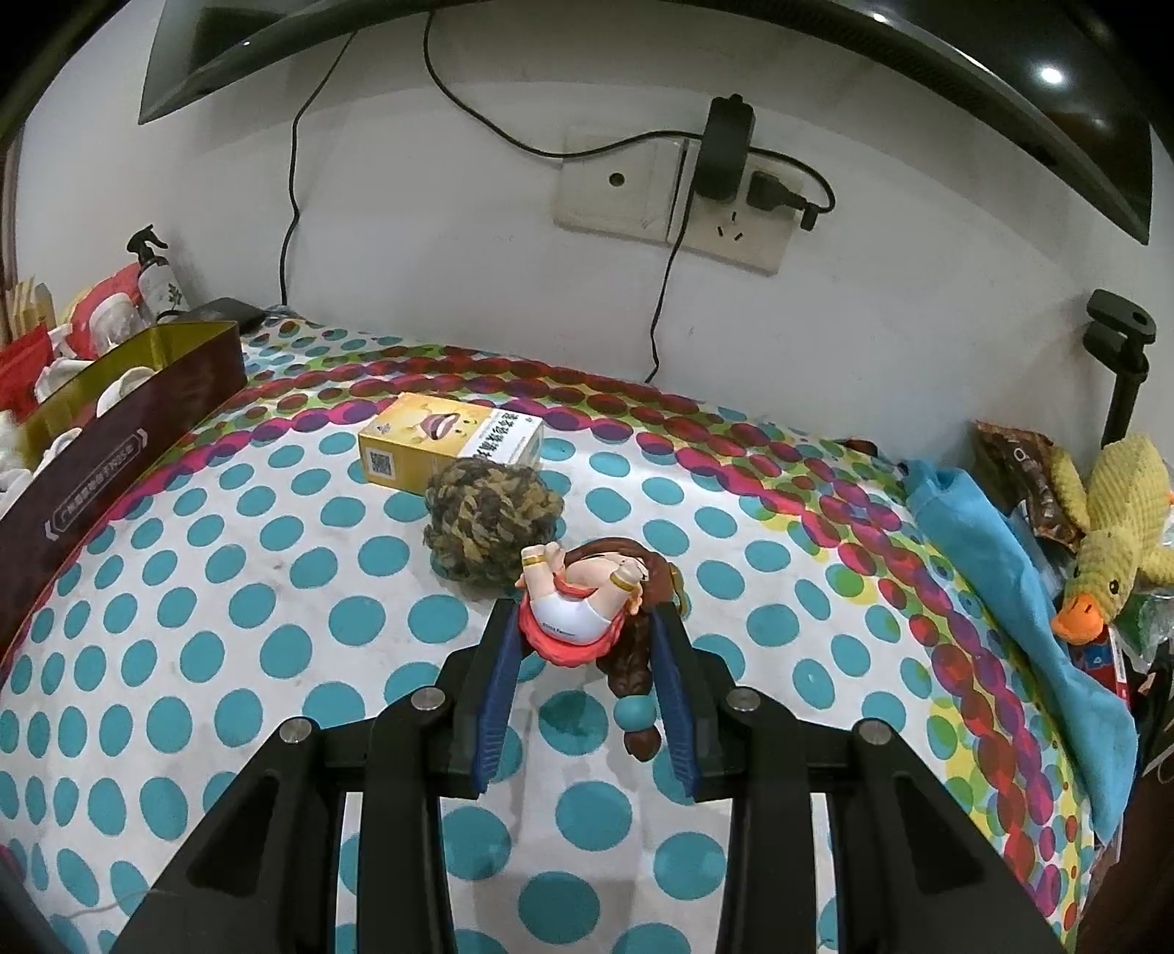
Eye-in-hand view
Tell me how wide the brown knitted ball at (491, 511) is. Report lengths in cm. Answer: 4.9 cm
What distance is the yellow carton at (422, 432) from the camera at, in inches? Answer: 8.4 in
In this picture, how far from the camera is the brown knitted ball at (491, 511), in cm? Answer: 15.4 cm
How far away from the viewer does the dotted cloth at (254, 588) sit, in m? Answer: 0.159 m
